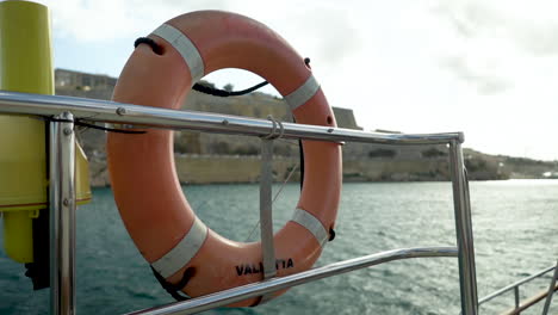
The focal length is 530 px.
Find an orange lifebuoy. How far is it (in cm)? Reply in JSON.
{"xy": [157, 168], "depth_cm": 122.2}
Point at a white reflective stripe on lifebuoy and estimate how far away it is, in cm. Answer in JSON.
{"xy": [183, 251], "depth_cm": 122.9}
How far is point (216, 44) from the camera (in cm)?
143.4
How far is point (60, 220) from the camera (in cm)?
72.4
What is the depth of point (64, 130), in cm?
73.0
